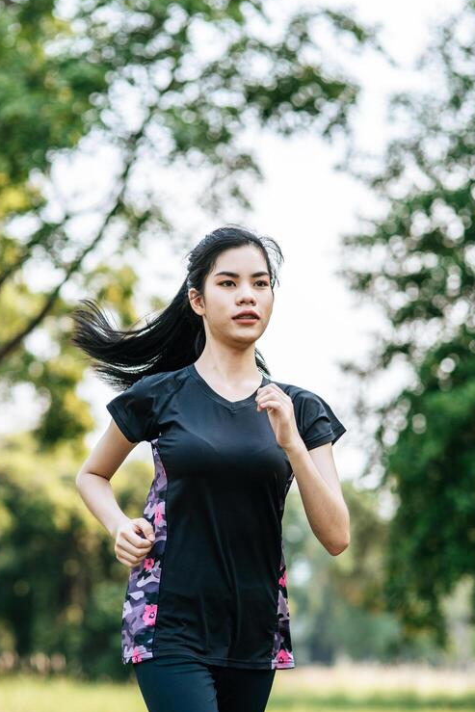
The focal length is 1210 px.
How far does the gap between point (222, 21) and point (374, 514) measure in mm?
9075

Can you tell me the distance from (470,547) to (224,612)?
9648 mm

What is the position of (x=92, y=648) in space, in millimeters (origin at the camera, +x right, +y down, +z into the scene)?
(-4173, 8401, 34616)

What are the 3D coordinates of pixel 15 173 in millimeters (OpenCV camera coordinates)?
(-2641, -2169, 14486)

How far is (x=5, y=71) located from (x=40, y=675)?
24.9 meters

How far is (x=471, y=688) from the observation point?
1291 inches

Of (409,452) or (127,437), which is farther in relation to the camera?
(409,452)

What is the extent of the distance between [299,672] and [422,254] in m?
34.0

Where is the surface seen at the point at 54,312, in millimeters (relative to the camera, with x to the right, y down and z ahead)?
(-3005, -711, 19916)

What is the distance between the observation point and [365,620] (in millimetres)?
66654

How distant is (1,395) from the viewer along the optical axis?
22672 millimetres

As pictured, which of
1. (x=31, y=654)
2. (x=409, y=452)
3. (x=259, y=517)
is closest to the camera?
(x=259, y=517)

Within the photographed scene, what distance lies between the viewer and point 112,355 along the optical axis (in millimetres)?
4349

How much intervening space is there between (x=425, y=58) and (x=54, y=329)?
8.78 metres

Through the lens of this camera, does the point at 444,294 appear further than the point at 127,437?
Yes

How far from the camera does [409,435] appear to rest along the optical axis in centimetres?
1294

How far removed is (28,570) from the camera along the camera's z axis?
119ft

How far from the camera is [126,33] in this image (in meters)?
15.5

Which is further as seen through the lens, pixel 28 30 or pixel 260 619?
pixel 28 30

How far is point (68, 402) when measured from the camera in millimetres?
20840

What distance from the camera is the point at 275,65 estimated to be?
17.5m

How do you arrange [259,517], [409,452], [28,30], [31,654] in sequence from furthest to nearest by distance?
[31,654], [28,30], [409,452], [259,517]

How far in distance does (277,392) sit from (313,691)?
3134cm
